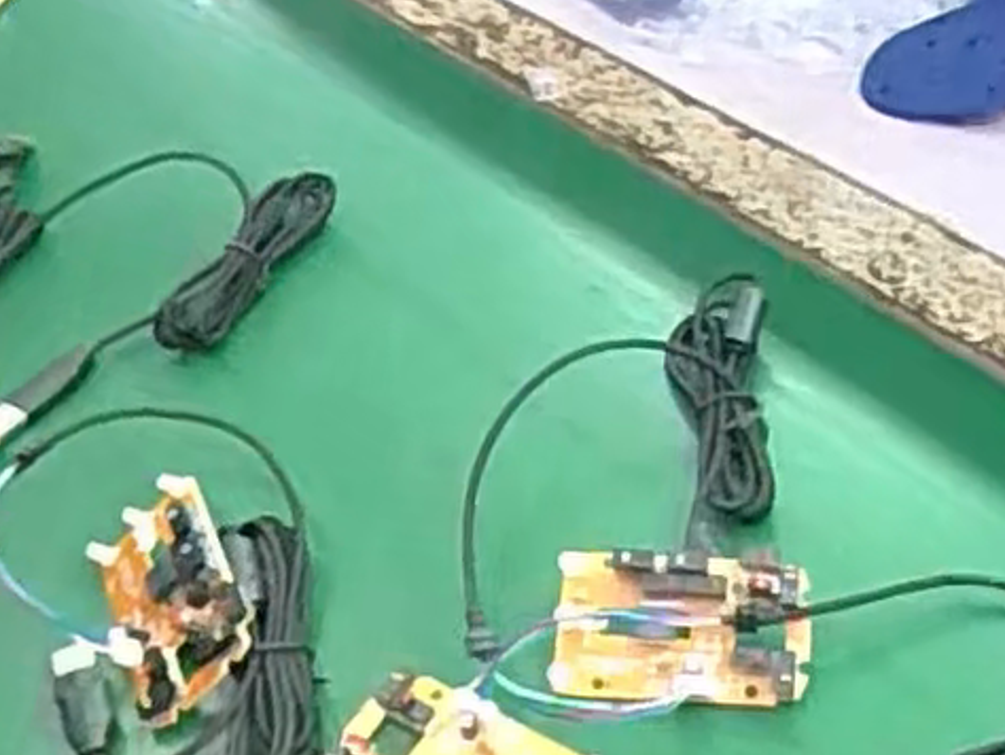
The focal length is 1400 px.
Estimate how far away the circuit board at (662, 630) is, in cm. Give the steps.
Endpoints: (555, 626), (812, 634)
Real size ~ 8.0 cm
Size in the image = sqrt((812 - 555)**2 + (634 - 626)**2) = 257 px
Distance = focal length * real size / size in the image = 1400 * 8.0 / 257 = 43.6 cm
